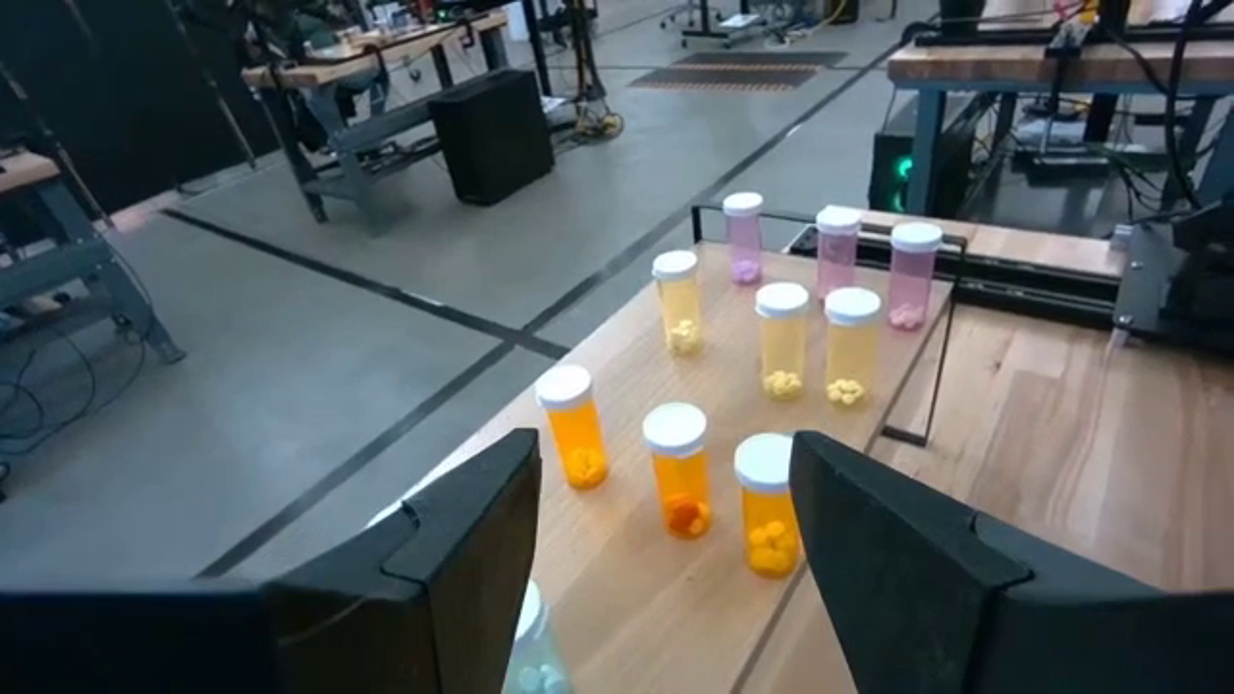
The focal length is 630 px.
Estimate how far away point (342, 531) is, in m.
1.629
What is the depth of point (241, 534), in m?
1.676
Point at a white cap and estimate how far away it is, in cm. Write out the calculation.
Position in the image: (675, 423)
Endpoints: (643, 429), (704, 429)
Size in pixels = 704 - 643 = 61 px
Physical size ≈ 2.5 cm
Depth = focal length · physical size / size in pixels = 630 · 2.5 / 61 = 25.8 cm
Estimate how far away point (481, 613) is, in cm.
7.2
